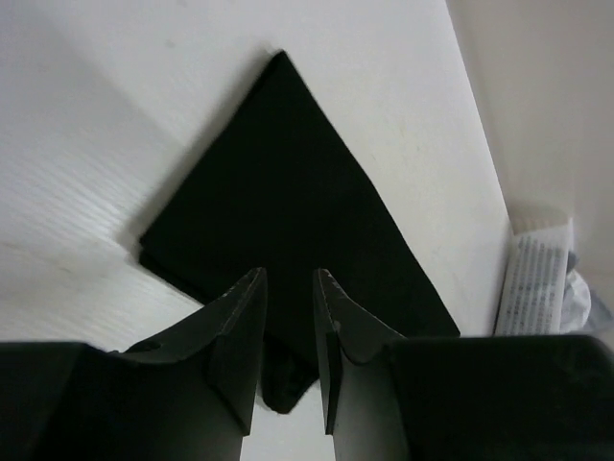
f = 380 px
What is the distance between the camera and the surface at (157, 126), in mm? 185
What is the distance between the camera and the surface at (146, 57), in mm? 180
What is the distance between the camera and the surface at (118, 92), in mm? 170
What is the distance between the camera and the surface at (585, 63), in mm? 486
